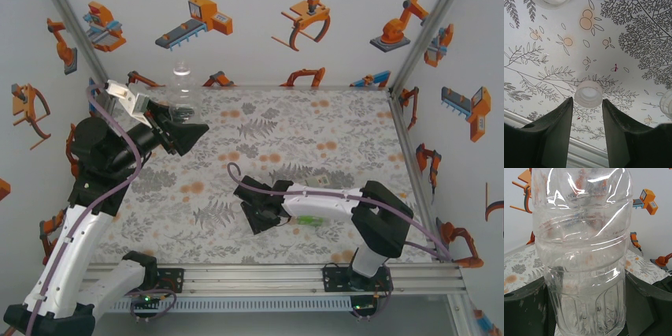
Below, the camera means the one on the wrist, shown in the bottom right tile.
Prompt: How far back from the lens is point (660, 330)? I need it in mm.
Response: 62 mm.

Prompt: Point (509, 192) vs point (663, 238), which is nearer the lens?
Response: Point (509, 192).

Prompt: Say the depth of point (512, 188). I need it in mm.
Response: 556 mm.

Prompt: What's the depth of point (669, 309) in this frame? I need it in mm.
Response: 50 mm.

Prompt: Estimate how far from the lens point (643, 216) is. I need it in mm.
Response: 806 mm.

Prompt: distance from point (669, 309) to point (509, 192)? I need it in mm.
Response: 668 mm.

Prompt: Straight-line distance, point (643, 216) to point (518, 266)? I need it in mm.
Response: 724 mm.

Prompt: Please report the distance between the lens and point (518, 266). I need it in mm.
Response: 632 mm.

